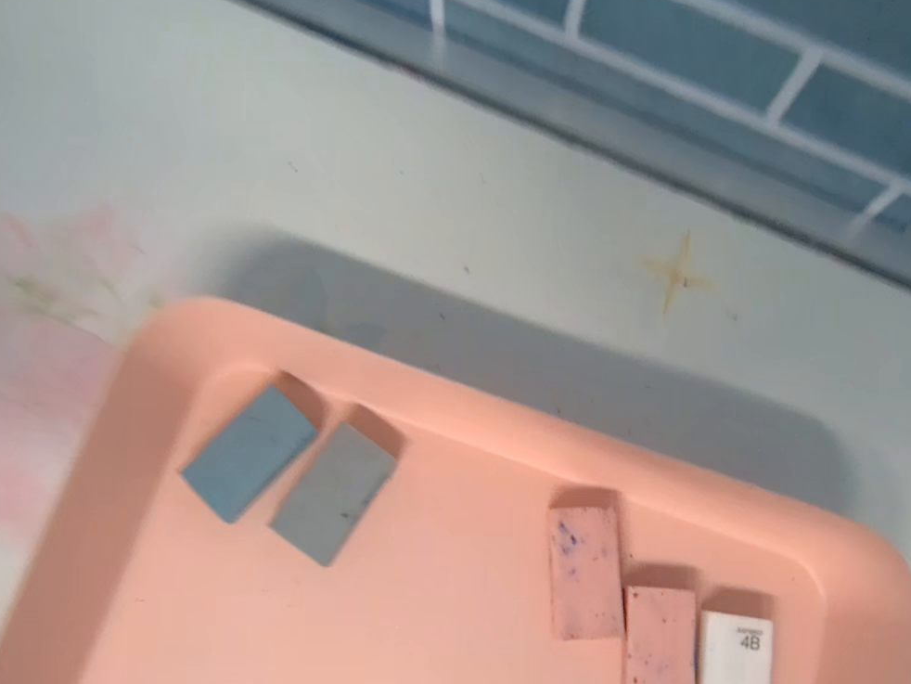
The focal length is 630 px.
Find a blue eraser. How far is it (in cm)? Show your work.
Location: (251, 450)
Edges: (224, 428), (274, 478)
Apparent size = sqrt((274 - 224)**2 + (478 - 428)**2) = 71 px
Physical size ~ 2.6 cm
Distance from the camera = focal length * physical size / apparent size = 630 * 2.6 / 71 = 23.1 cm
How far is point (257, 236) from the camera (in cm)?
27.1
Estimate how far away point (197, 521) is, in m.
0.244
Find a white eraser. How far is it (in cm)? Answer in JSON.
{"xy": [734, 636], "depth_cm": 24.2}
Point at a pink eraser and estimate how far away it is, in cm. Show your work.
Location: (585, 528)
Edges: (552, 574), (620, 571)
Apparent size = sqrt((620 - 552)**2 + (574 - 571)**2) = 68 px
Physical size ~ 2.6 cm
Distance from the camera = focal length * physical size / apparent size = 630 * 2.6 / 68 = 24.1 cm
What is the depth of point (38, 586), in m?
0.206
